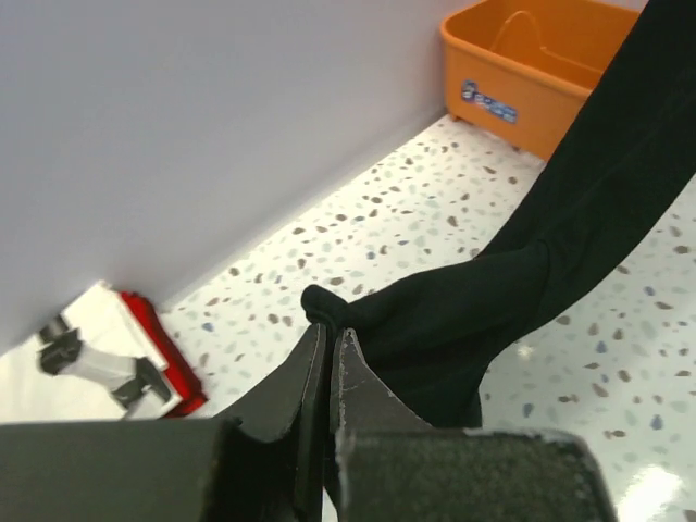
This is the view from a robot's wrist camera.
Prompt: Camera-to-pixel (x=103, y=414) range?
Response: That's 50.8 cm.

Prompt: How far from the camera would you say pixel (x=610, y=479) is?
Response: The camera is 47.2 cm from pixel (x=610, y=479).

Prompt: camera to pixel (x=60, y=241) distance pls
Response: The camera is 53.9 cm from pixel (x=60, y=241).

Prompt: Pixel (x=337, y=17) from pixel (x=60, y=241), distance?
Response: About 48.8 cm.

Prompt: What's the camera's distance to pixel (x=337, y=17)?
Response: I'd estimate 61.1 cm.

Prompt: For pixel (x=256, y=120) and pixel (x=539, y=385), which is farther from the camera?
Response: Farther: pixel (x=256, y=120)

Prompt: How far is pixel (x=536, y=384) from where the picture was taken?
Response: Around 54.0 cm.

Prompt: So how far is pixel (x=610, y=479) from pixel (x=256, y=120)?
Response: Close to 64.5 cm.

